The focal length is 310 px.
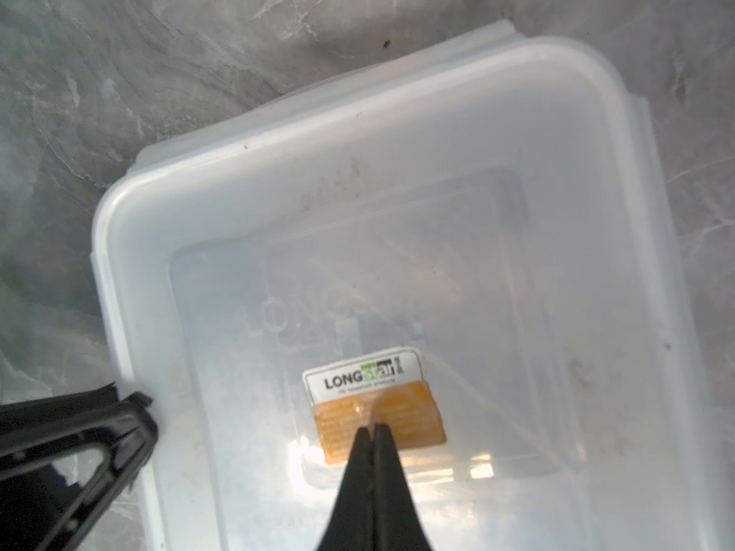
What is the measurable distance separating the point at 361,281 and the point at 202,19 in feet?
0.528

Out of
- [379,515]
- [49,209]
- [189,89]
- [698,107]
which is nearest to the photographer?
[379,515]

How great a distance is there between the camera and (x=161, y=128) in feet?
0.561

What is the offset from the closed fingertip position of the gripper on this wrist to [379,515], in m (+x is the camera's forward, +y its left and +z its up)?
(-0.033, -0.004, 0.004)

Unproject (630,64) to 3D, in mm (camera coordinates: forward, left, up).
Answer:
(131, -110, 83)

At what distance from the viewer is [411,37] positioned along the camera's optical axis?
5.66 inches

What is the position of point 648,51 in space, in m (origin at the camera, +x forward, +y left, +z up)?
(0.130, -0.117, 0.087)

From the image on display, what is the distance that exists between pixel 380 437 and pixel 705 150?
16.8 cm

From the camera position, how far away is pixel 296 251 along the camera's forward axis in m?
0.145

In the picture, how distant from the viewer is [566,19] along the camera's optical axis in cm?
13.3

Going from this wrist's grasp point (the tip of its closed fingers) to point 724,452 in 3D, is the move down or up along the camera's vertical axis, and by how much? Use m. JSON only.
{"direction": "down", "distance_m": 0.020}

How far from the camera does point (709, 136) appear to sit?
12.9 centimetres

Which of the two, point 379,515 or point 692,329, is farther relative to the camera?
point 692,329

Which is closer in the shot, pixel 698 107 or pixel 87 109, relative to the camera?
pixel 698 107

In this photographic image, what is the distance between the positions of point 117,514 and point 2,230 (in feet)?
0.620

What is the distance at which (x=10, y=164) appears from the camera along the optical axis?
0.193 metres

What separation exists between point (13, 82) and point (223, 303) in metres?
0.204

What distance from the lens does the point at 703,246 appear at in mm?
132

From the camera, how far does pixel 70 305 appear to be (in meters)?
0.191

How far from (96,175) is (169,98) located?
65 mm

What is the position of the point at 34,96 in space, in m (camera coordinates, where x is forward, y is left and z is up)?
(0.186, 0.211, 0.105)

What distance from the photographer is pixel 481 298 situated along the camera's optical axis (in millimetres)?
137

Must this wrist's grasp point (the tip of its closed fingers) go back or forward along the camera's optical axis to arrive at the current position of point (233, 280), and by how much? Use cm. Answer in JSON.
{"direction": "forward", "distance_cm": 5.5}

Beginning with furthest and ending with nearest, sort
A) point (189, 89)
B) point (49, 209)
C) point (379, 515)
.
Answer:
1. point (49, 209)
2. point (189, 89)
3. point (379, 515)

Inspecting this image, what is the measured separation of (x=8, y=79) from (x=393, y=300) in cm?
27.9

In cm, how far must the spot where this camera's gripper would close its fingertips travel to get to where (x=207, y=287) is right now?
11.1

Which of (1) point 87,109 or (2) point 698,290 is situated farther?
(1) point 87,109
